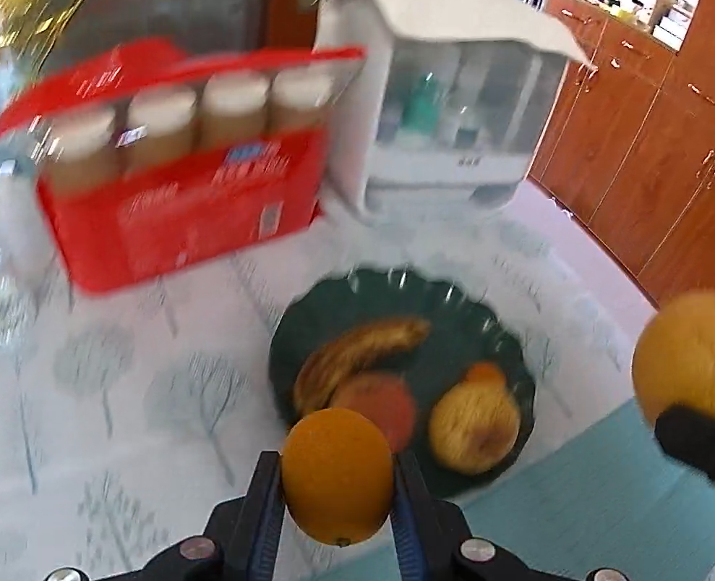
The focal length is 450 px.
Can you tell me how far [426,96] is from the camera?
0.437 meters

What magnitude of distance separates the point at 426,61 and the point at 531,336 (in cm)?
30.6

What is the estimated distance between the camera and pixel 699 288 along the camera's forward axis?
56.74 inches

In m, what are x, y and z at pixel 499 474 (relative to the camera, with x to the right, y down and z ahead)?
(0.114, 0.140, 0.314)

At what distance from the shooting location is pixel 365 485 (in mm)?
99

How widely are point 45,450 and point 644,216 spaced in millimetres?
2045

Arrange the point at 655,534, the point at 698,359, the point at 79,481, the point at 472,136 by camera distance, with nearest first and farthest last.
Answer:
the point at 698,359, the point at 79,481, the point at 655,534, the point at 472,136

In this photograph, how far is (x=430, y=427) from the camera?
326 millimetres

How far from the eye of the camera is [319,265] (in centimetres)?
47.4

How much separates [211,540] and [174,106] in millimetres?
331

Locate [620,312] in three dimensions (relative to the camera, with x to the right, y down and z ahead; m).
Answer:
(0.351, 0.018, 0.519)

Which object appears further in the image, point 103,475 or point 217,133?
point 217,133

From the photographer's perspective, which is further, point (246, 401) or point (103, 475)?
point (246, 401)

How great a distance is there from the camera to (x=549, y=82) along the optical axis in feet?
1.507

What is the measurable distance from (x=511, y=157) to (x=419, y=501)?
1.650ft

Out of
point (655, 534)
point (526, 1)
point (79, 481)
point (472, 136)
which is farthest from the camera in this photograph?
point (526, 1)

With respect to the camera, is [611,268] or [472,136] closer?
[472,136]

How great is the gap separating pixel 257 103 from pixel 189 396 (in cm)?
25.4

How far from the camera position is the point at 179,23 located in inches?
17.19

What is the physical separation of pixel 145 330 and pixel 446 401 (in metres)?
0.275

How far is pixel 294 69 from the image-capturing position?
36.6 cm

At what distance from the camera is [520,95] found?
1.540 ft

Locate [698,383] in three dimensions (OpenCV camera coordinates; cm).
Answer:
(9.9, 2.2, 9.8)
